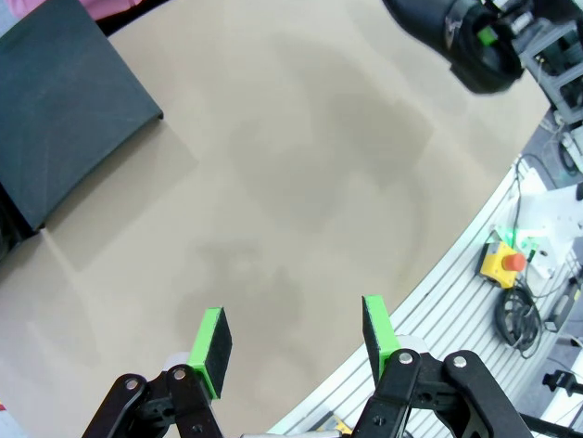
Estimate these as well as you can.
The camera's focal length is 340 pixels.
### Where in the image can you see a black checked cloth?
not in this picture

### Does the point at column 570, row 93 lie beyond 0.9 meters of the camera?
yep

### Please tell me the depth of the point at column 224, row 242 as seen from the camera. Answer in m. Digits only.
0.418

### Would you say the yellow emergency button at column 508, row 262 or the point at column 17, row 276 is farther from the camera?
yellow emergency button at column 508, row 262

